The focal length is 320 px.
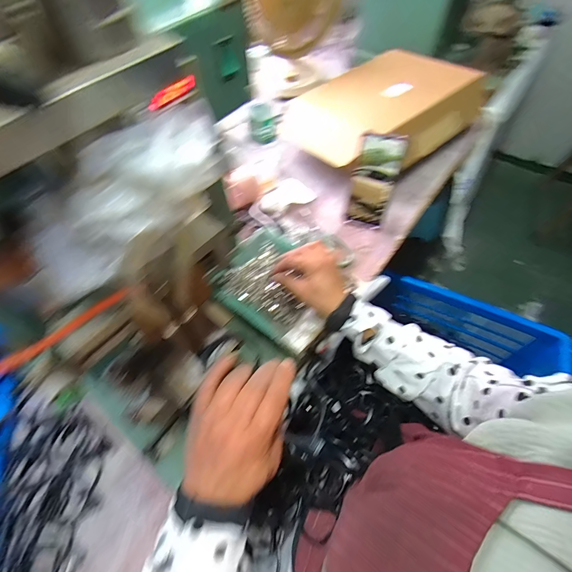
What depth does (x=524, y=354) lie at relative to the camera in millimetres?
957

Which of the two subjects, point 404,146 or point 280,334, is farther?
point 404,146

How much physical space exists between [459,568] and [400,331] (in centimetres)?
24.4

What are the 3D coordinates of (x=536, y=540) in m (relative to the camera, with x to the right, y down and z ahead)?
(0.147, 0.149, 0.190)

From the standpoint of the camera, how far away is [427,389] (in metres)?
0.397

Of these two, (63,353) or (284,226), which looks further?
(284,226)

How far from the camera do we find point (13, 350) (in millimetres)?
188

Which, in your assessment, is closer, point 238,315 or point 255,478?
point 255,478

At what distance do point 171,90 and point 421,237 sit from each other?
1.452m

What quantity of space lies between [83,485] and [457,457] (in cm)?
42.8

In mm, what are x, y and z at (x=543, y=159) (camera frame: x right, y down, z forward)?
(1578, -777, 1950)

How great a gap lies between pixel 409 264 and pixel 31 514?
1.532m

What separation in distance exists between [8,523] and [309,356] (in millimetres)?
404

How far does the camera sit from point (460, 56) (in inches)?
39.63

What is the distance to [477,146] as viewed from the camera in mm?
823

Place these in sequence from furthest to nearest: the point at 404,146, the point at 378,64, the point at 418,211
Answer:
the point at 378,64
the point at 418,211
the point at 404,146

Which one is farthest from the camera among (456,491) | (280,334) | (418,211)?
(418,211)

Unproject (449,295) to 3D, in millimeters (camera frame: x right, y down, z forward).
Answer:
(480, 27, 940)

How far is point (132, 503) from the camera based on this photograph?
0.396 m

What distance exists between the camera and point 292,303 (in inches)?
18.57

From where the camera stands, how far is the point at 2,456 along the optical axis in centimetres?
40.6

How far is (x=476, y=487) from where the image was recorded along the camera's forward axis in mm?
230

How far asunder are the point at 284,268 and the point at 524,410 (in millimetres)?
299
